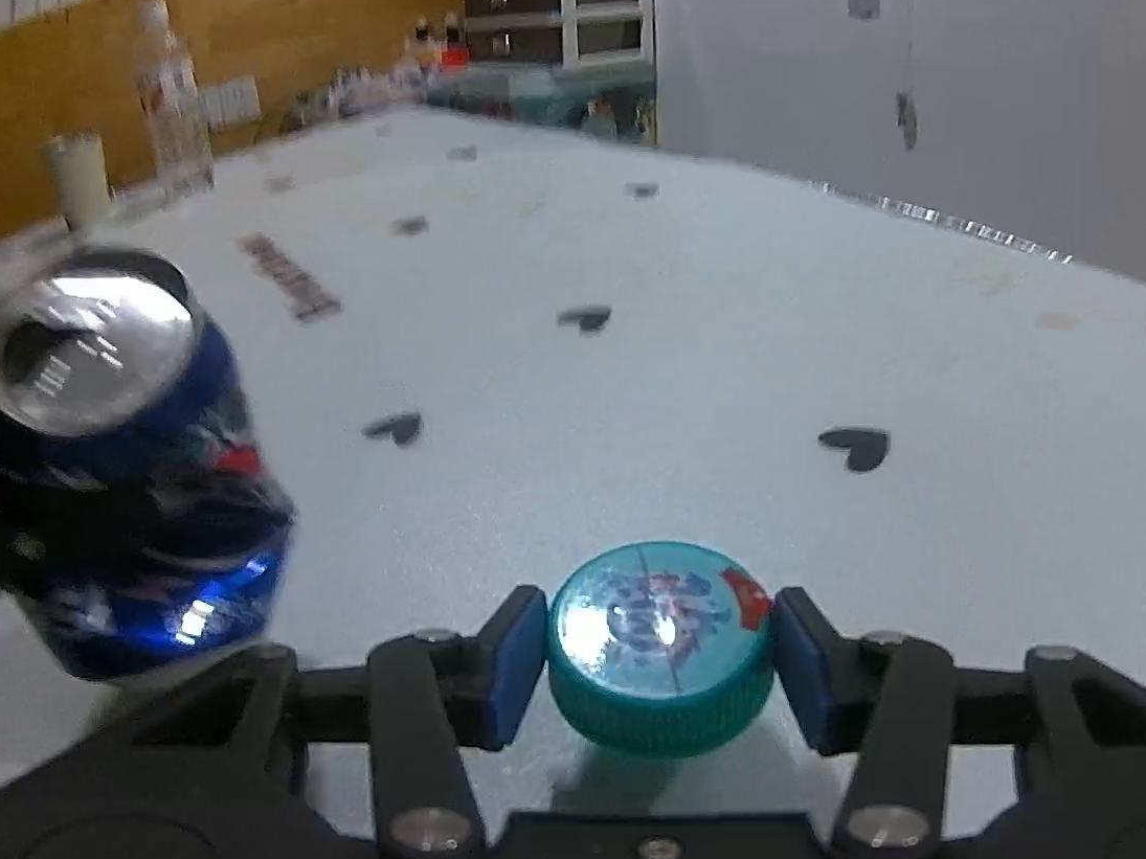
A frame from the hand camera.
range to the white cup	26 inches
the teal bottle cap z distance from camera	5 inches
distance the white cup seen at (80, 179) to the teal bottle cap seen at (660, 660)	36 inches
